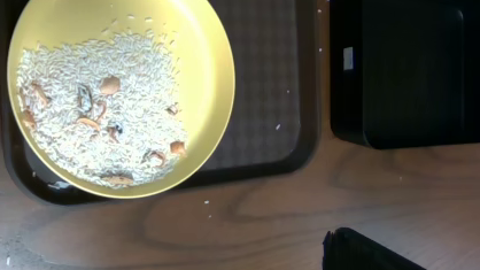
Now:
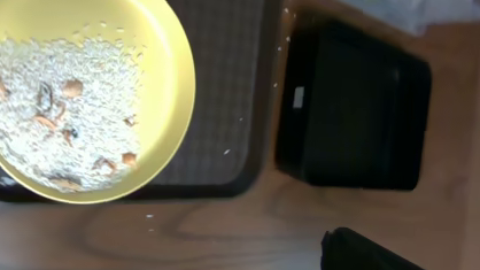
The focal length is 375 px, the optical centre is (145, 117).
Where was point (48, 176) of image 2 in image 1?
[100, 174]
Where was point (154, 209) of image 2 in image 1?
[210, 195]
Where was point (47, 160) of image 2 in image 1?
[96, 159]
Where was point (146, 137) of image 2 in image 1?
[191, 123]
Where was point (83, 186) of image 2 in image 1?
[135, 180]
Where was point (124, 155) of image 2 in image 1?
[172, 145]
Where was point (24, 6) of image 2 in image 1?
[51, 13]
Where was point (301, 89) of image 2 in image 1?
[350, 49]
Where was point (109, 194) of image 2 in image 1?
[162, 185]
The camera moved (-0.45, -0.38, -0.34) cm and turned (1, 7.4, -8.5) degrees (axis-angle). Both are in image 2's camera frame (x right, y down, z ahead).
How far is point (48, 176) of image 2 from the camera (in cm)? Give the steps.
Same point in image 1: (100, 174)
Lens distortion: small
With the camera's turn undone = (100, 174) rotated by (-1, -7.4, 8.5) degrees = (41, 171)
Parallax in x = 41 − 48 = -7 px, too small to triangulate
Estimated depth ≈ 28.0 cm
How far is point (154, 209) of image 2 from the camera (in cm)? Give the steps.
Same point in image 1: (210, 195)
Lens distortion: small
With the camera's turn undone = (210, 195) rotated by (-1, -7.4, 8.5) degrees = (149, 206)
Parallax in x = 149 − 154 = -5 px, too small to triangulate
Estimated depth ≈ 34.9 cm
